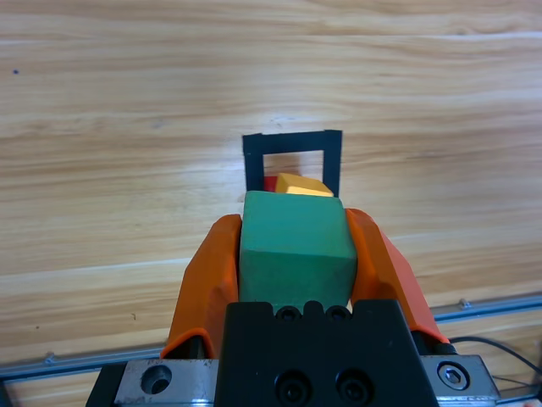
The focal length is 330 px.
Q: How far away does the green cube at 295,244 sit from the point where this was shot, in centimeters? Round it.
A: Roughly 12 centimeters.
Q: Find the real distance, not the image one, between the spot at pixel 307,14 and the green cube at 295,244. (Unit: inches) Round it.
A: I get 10 inches.
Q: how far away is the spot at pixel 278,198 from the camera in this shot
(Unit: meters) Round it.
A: Estimated at 0.14 meters.
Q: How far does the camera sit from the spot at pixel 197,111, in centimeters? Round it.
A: The depth is 31 centimeters.
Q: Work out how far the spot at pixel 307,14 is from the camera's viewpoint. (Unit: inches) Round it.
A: Maybe 12 inches.
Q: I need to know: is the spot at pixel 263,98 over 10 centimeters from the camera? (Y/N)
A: Y.
